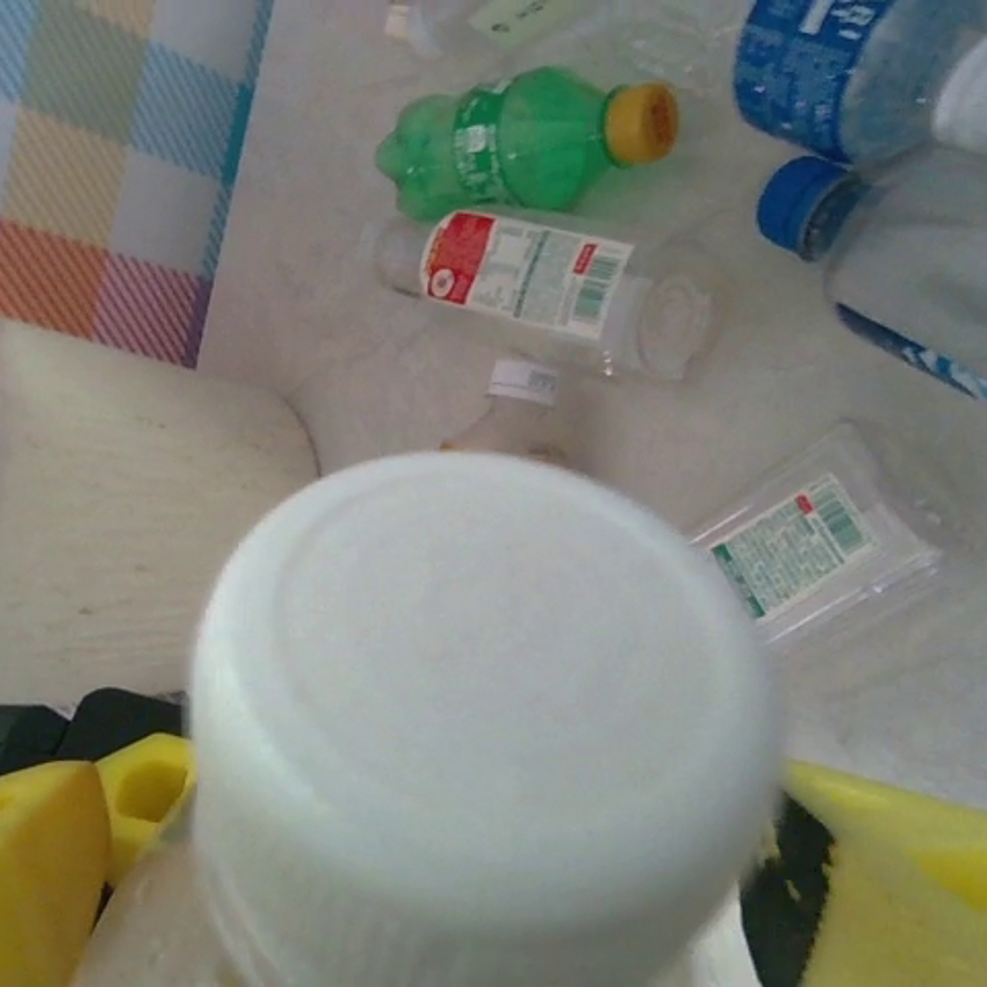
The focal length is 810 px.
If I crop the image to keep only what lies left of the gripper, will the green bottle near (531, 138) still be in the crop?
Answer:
no
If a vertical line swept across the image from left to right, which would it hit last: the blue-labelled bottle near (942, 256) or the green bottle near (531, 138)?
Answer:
the blue-labelled bottle
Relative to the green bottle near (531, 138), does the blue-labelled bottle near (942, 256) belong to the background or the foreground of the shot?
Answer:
the foreground
